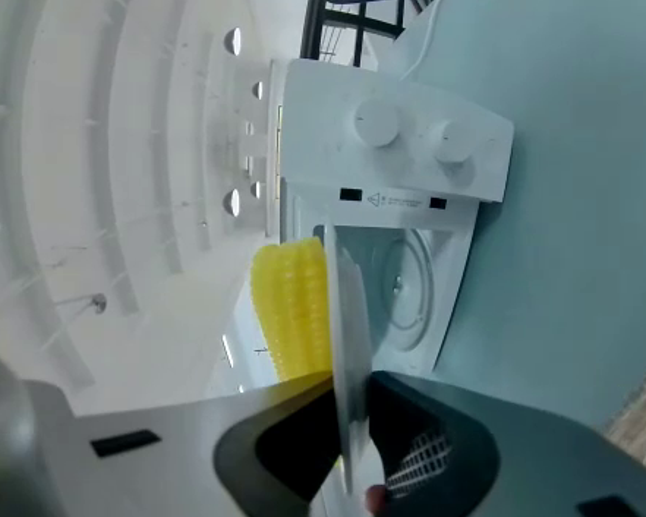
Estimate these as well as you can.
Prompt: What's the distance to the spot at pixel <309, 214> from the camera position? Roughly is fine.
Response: 8 in from the camera.

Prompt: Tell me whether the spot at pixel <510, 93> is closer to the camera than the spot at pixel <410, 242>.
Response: Yes

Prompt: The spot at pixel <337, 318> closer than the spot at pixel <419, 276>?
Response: Yes

